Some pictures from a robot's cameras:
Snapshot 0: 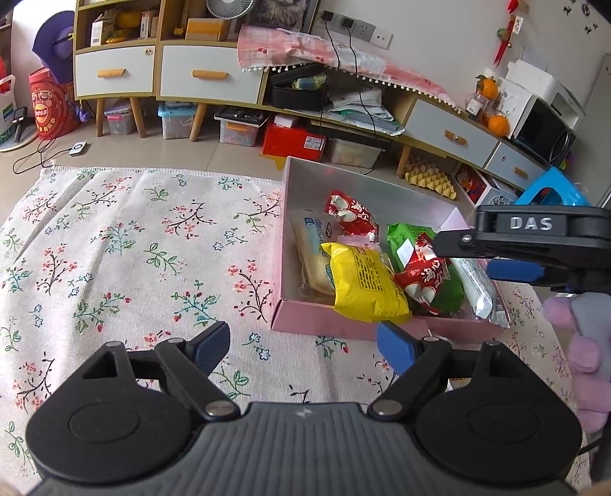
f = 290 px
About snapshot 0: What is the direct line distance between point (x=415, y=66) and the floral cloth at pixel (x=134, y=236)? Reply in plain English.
About 128.8cm.
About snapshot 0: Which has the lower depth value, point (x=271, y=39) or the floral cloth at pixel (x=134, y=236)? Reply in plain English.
The floral cloth at pixel (x=134, y=236), by the look of it.
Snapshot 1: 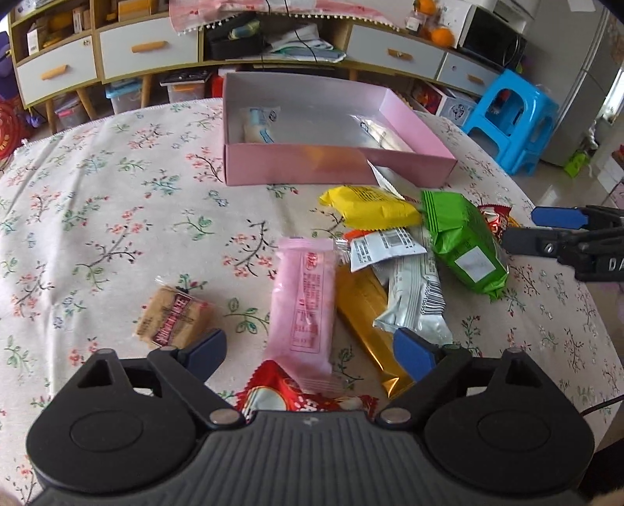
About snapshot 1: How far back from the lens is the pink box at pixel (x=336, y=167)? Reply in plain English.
That's 26.0cm.
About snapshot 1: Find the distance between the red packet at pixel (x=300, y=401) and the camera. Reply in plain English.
I'd estimate 12.9cm.
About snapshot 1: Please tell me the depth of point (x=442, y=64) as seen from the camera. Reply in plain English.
Roughly 98.2cm.
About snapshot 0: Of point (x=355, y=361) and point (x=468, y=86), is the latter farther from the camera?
Yes.
